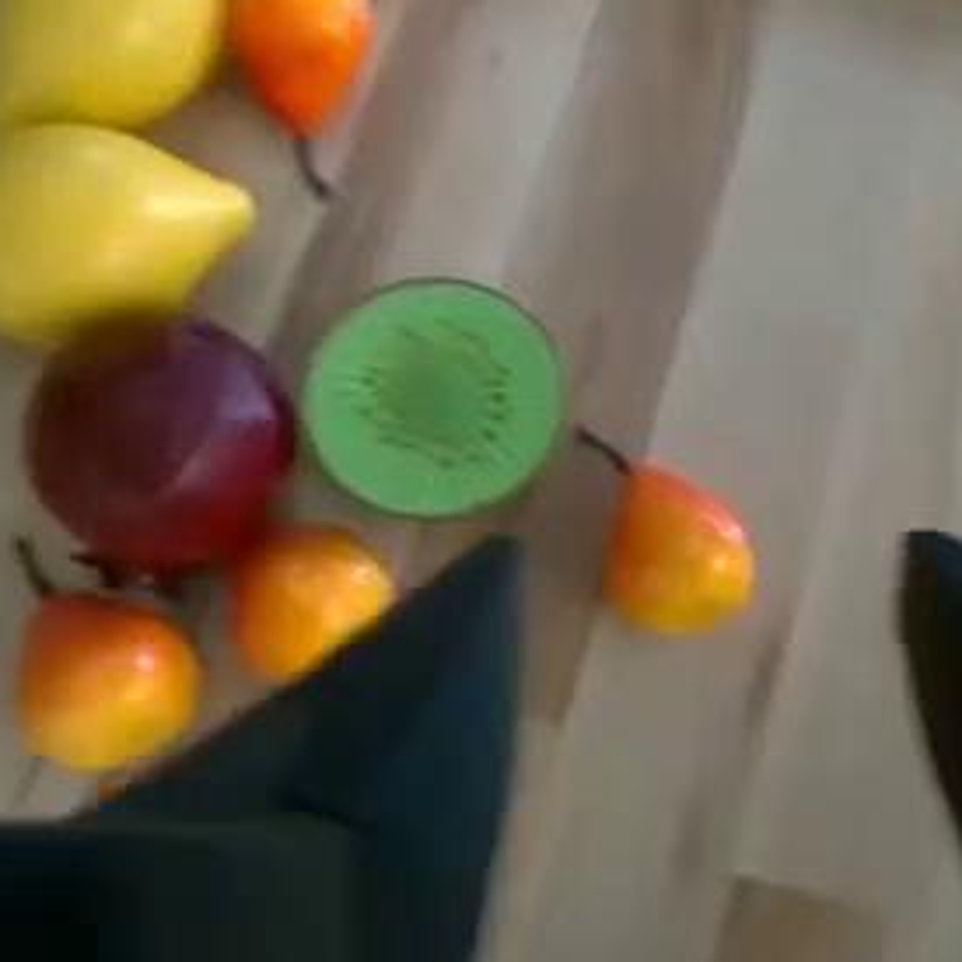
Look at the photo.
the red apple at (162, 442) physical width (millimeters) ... 46
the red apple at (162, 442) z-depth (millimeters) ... 199
